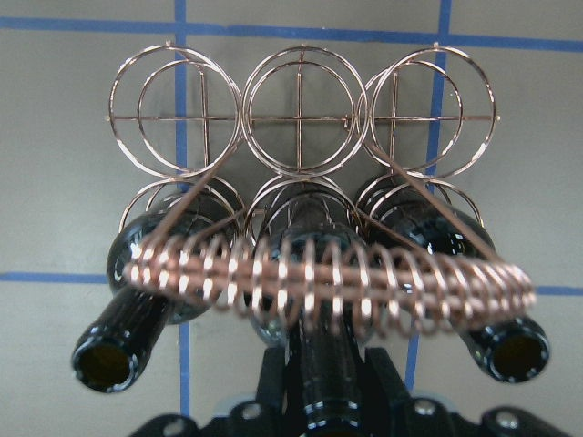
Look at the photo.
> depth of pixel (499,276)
around 10.5 centimetres
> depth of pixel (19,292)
around 41.6 centimetres
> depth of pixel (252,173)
around 39.7 centimetres
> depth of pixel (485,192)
around 40.7 centimetres
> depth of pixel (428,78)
around 38.4 centimetres
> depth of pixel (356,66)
around 38.0 centimetres
